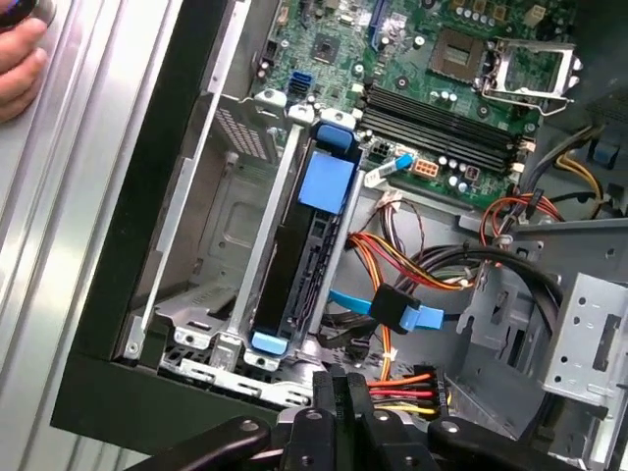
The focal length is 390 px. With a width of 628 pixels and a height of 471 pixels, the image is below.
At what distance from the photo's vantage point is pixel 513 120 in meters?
0.342

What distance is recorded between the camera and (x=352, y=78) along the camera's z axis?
1.103 ft

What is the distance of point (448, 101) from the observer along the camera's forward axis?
33.9 centimetres

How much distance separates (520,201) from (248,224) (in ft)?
0.745

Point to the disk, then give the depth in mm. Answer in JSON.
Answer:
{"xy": [299, 266], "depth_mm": 195}

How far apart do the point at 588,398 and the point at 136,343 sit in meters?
0.221

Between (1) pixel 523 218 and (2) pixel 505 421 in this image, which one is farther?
(1) pixel 523 218

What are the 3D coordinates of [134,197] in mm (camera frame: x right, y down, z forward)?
(-80, -19, 172)

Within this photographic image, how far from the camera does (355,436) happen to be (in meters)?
0.116

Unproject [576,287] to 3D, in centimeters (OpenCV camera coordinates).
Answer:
(13.0, 2.4, 19.1)

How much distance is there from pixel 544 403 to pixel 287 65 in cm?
30.8

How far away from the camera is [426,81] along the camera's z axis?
0.339 meters

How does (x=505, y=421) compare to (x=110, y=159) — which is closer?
(x=505, y=421)

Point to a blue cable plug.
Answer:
(425, 317)

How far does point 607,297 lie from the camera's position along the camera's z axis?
7.54 inches

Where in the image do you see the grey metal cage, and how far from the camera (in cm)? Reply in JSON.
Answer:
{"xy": [211, 236], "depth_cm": 34.4}

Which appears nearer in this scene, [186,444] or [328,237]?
[186,444]

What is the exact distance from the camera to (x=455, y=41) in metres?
0.338

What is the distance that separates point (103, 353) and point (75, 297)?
0.212m

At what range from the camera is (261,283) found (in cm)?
19.9
